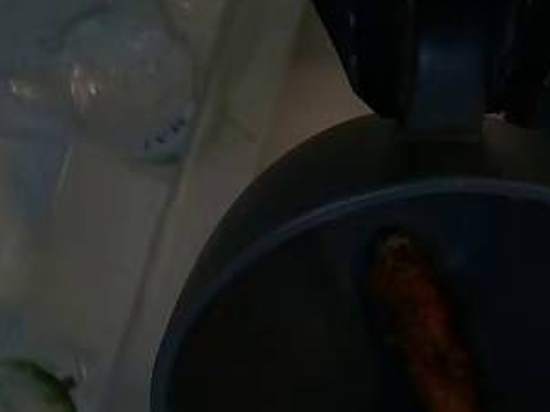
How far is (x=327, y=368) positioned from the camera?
0.623 feet

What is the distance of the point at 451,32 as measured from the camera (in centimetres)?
8.7

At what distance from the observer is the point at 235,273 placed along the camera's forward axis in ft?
0.352

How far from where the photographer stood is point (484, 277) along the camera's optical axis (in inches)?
7.11

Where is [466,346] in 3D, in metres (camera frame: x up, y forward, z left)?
(-0.035, 0.179, -0.048)

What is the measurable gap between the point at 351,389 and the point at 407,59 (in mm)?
122

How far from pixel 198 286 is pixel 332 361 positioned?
0.292ft

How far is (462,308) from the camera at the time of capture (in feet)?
0.608

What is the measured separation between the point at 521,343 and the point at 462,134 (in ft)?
0.311

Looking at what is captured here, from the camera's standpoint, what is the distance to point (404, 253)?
0.175m

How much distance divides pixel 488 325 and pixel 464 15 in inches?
4.49

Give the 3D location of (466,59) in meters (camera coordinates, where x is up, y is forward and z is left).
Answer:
(0.018, 0.089, -0.024)

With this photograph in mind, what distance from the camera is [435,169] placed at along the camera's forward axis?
0.095 m

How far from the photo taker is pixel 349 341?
0.639ft

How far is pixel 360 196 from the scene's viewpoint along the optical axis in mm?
97

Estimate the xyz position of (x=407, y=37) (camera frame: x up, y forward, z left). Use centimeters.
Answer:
(2.0, 8.5, -1.6)
